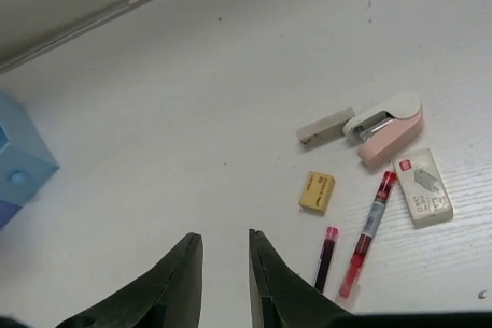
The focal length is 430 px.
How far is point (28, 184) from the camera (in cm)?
52.8
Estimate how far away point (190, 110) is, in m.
0.48
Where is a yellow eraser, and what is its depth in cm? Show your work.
Location: (315, 193)
Edge pixels: (310, 211), (323, 174)
Size in pixels = √((323 - 310)² + (211 - 174)²) = 39 px
Real size ≈ 3.5 cm
Depth = focal length · real size / size in pixels = 430 · 3.5 / 39 = 38.6 cm
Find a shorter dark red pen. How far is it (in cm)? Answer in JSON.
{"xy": [326, 257], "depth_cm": 35.5}
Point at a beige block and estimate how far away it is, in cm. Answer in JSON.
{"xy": [324, 128], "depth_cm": 38.1}
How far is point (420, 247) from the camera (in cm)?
33.4
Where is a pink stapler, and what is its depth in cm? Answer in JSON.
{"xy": [391, 123], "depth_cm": 35.1}
